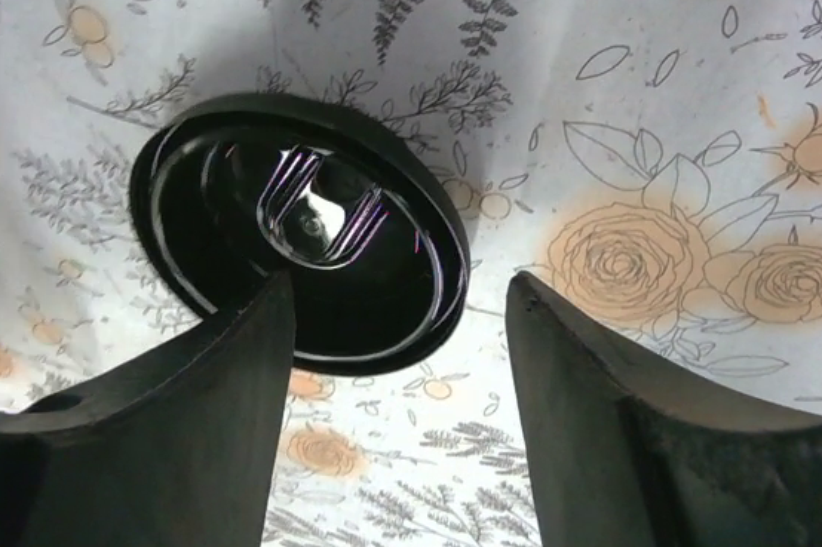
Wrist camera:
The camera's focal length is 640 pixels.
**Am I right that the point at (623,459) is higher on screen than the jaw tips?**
No

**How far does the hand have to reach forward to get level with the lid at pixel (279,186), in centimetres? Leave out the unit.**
3

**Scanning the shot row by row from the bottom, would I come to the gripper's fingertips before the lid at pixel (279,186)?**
Yes

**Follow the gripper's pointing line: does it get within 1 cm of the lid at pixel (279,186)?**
No

